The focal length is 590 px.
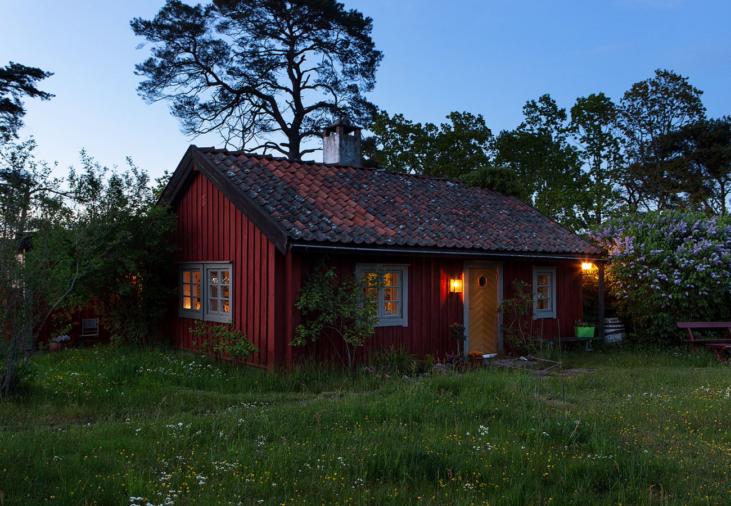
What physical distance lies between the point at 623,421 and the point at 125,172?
36.0 ft

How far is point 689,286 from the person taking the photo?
1423cm

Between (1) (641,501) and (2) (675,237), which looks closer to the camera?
(1) (641,501)

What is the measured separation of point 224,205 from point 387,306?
3924 mm

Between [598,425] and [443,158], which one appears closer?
[598,425]

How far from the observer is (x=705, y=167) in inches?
1173

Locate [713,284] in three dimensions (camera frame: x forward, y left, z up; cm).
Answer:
(1431, -851, -78)

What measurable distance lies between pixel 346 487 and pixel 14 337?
5.61 meters

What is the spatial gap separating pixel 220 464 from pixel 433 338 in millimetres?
7565

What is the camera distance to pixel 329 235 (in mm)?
10273

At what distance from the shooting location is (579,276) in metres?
15.1

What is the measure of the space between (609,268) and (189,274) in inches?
426

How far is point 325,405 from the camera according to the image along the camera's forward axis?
740 cm

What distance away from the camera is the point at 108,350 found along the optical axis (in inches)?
505

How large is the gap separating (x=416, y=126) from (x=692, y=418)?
25229 millimetres

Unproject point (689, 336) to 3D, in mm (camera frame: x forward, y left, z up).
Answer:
(14125, -7813, -2016)

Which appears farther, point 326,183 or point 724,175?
point 724,175

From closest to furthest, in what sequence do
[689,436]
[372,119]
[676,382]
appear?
[689,436], [676,382], [372,119]

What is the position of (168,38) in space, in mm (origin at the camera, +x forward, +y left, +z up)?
(22703, 7648, 8325)

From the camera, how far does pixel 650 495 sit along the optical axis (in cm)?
452

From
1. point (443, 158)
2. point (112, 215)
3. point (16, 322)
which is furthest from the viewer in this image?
point (443, 158)

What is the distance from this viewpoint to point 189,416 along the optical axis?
22.9 ft

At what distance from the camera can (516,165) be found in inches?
1271
